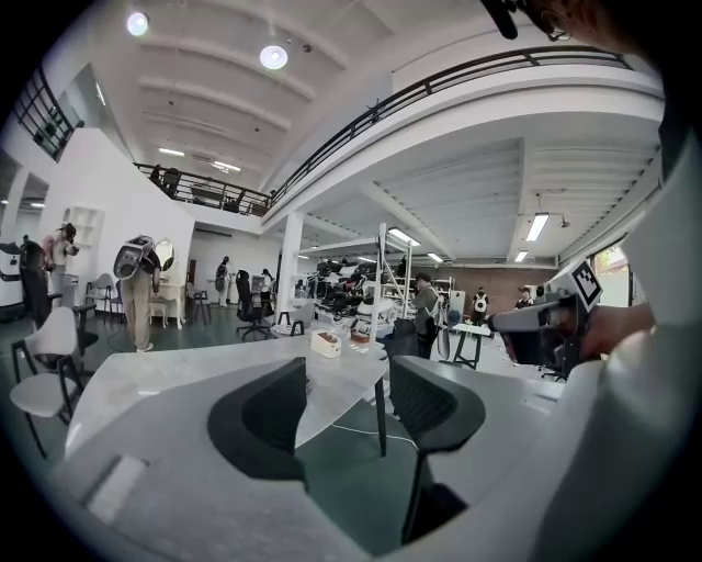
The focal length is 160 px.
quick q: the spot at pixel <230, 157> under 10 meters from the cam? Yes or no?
Yes
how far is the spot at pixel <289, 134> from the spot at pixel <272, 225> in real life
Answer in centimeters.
Roughly 392.9 centimeters.
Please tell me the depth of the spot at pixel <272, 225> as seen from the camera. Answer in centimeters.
404.7 centimeters or so.
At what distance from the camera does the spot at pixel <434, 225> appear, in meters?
Approximately 3.510 meters.
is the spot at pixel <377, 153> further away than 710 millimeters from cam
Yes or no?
Yes
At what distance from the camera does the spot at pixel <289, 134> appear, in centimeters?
It's about 473.9 centimeters away.
